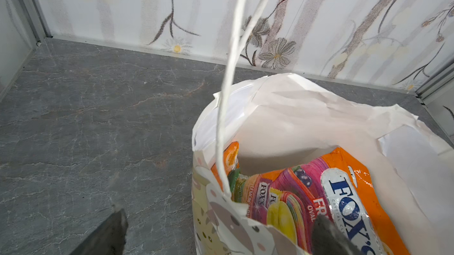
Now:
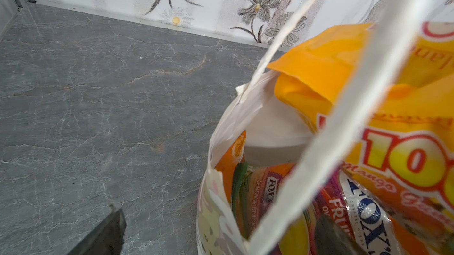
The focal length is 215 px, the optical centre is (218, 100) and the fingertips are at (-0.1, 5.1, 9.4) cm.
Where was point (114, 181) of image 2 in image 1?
[120, 195]
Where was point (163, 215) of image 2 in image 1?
[165, 226]
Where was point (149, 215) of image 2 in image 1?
[152, 227]
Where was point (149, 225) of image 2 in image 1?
[152, 236]
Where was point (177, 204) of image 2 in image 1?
[178, 216]
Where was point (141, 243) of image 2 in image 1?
[145, 253]
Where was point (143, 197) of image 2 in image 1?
[146, 210]
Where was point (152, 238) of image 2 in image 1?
[155, 249]
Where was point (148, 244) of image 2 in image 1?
out of view
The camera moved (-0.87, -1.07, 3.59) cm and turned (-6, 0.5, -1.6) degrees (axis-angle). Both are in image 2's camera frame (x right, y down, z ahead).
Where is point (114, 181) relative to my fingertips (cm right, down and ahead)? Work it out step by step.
Same point in image 1: (120, 195)
Lens distortion: small, but non-square pixels can throw off triangulation
Estimated depth ≈ 30.9 cm
Right of the camera ≈ -15.1 cm
Down from the camera ≈ 10.9 cm
Offset = (right, down, depth) − fingertips = (-15.1, 10.9, 30.9) − (-0.1, 5.1, 9.4) = (-15.0, 5.8, 21.5) cm
Would the fingertips close on that exact spot? no
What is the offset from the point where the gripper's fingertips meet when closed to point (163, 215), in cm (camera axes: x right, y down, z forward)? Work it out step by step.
Same point in image 1: (165, 226)
Lens distortion: small
With the camera's turn undone = (165, 226) rotated by (6, -0.5, 1.6) degrees = (163, 196)
Shift in y = 196 − 215 = -19 px
Pixels from centre = 196 − 100 = 96 px
Depth = (focal length × move down − pixels from centre × move ahead) ÷ shift = (215 × (-1.07) − 96 × 3.59) ÷ (-19) = (-230.05 − 344.64) ÷ (-19) = -574.69 ÷ (-19) = 30.2 cm
Right of the camera ≈ -7.9 cm
Down from the camera ≈ 15.1 cm
Offset = (right, down, depth) − fingertips = (-7.9, 15.1, 30.2) − (-0.1, 5.1, 9.4) = (-7.8, 10.0, 20.8) cm
Would the fingertips close on that exact spot? no
